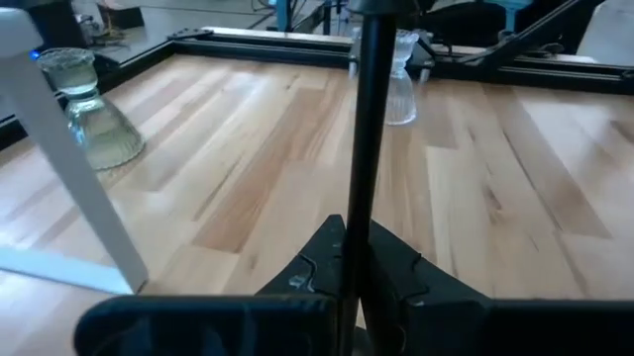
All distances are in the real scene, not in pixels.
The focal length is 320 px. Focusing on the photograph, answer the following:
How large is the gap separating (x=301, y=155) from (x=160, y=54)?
0.37 metres

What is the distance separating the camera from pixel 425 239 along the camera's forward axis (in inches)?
9.23

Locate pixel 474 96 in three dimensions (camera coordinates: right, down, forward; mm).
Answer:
(214, -119, 441)

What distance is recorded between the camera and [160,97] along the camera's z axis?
1.388 ft

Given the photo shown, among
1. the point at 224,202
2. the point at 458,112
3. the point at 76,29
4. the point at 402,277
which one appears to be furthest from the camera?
the point at 76,29

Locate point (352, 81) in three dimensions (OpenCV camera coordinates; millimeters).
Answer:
(49, -149, 474)

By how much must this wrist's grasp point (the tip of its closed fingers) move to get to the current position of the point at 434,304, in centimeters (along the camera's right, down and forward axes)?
(0.7, -0.1, -6.1)

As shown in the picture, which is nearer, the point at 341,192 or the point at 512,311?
the point at 512,311

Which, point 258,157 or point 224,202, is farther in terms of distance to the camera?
point 258,157

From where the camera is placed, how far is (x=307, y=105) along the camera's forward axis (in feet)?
1.34

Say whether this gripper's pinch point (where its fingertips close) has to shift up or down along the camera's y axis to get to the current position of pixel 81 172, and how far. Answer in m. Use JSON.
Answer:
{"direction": "up", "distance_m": 0.023}

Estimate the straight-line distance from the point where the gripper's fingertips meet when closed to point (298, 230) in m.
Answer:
0.13

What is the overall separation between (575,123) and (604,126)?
32mm

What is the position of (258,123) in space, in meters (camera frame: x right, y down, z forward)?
(-0.070, -0.068, 0.371)

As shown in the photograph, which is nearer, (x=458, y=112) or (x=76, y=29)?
(x=458, y=112)

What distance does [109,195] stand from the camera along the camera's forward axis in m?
0.27

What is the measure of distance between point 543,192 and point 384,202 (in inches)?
5.66

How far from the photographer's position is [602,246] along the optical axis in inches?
9.12

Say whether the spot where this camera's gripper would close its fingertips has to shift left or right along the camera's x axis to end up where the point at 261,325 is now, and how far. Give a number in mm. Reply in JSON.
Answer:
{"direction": "left", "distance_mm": 17}

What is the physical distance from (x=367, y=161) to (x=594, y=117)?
0.47 meters

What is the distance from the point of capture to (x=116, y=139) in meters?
0.30

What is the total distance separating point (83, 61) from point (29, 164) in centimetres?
11.7

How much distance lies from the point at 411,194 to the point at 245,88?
0.948 feet

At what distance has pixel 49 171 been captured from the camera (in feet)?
0.96

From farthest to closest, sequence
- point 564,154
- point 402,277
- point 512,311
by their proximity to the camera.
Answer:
point 564,154, point 402,277, point 512,311

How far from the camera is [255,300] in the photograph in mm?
36

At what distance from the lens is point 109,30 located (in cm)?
342.0
